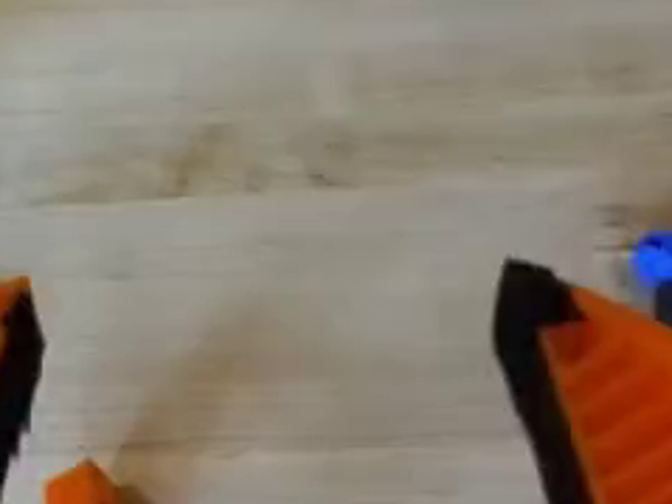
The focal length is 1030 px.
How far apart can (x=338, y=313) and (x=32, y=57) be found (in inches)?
9.71

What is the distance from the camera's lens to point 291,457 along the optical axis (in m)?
0.465

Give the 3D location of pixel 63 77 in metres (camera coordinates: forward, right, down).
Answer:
(0.580, -0.157, -0.100)

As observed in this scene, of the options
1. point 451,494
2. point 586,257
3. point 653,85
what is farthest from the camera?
point 653,85

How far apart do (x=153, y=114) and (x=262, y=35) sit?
0.259ft

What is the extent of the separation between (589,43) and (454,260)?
15.2 cm

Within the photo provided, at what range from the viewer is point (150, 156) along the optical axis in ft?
1.803

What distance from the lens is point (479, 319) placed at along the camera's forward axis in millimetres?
492

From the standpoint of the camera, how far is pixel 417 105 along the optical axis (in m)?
0.554

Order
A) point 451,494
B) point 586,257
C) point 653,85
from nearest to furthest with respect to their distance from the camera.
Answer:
point 451,494 < point 586,257 < point 653,85

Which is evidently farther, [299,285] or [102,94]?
[102,94]

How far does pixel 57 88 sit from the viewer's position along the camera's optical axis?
0.577 m

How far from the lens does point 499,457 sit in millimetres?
461

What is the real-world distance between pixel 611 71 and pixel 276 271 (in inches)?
8.20

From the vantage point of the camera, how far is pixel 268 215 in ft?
1.728

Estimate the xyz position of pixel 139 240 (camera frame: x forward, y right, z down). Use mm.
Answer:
(524, -102, -6)

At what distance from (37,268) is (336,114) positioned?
178 millimetres

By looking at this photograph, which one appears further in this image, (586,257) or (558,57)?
(558,57)

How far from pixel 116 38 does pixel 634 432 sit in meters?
0.503

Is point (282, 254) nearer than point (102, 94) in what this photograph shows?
Yes

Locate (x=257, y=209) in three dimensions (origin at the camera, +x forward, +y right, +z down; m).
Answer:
(0.528, -0.041, -0.022)

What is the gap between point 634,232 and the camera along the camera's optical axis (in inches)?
20.10

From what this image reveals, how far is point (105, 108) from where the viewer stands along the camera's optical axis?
56.8 cm
